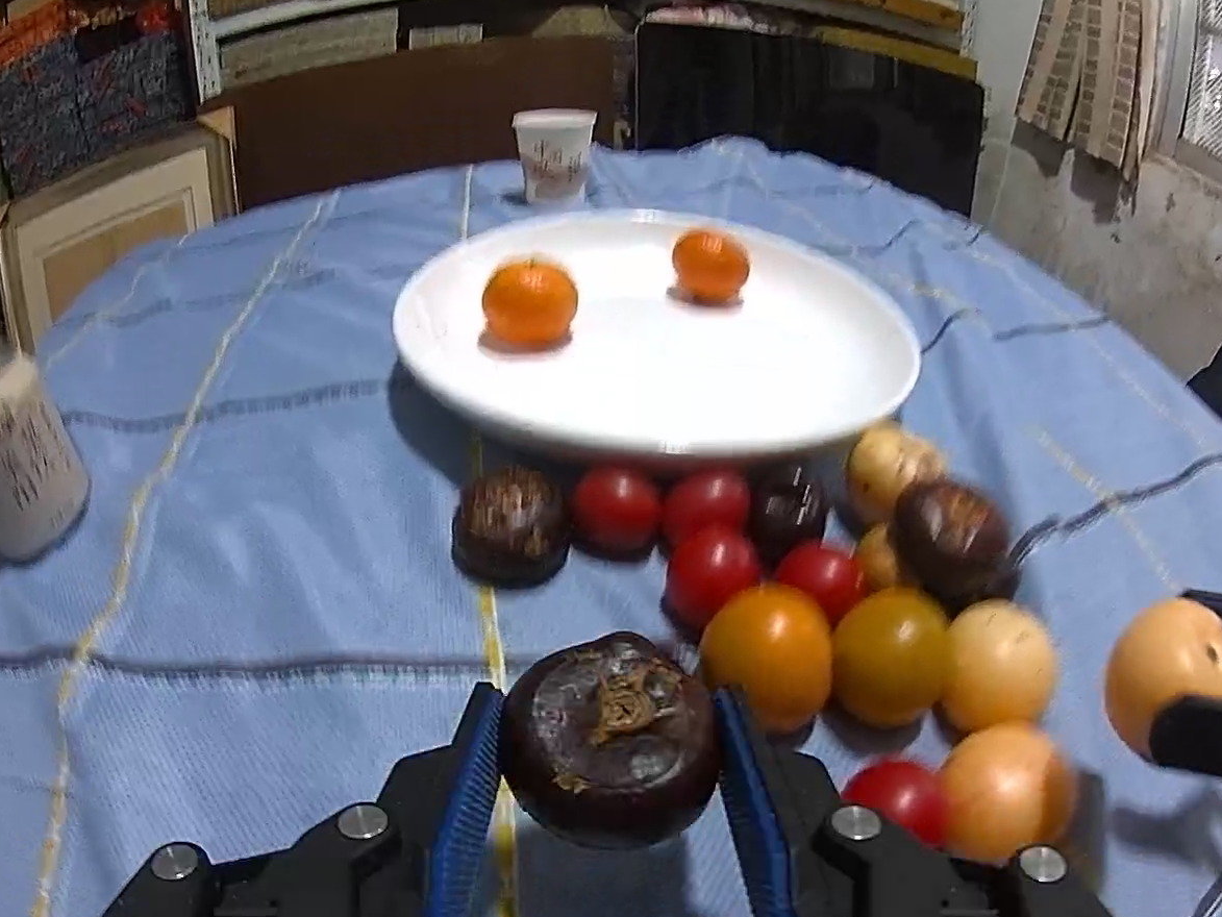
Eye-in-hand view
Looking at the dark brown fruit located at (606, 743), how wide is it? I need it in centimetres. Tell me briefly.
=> Somewhere near 3.7 cm.
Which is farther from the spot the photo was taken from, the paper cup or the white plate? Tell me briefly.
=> Farther: the paper cup
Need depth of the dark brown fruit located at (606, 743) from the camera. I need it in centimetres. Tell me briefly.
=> Roughly 10.5 cm from the viewpoint.
